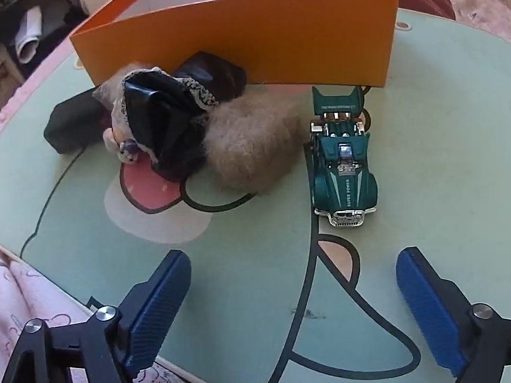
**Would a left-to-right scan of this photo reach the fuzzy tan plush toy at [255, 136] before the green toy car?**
yes

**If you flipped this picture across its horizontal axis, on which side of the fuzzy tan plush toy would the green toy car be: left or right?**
right

